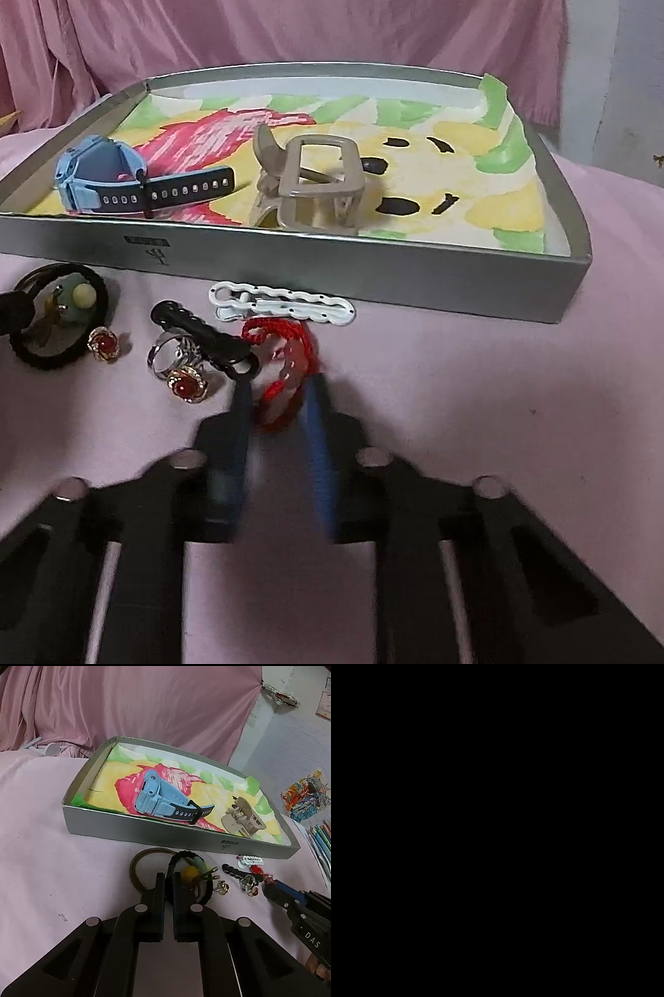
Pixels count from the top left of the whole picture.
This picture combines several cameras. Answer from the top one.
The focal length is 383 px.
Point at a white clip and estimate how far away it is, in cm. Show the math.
Position in the image: (284, 305)
Edge pixels: (209, 301), (354, 305)
Apparent size = √((354 - 209)² + (305 - 301)²) = 145 px
True size ≈ 5.7 cm
Distance from the camera = focal length · true size / apparent size = 383 · 5.7 / 145 = 15.1 cm
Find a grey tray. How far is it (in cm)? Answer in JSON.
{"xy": [346, 274], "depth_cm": 14.1}
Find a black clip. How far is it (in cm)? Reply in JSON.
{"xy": [201, 332], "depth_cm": 14.6}
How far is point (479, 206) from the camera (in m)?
0.183
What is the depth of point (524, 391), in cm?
11.5
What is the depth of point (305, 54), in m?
1.024
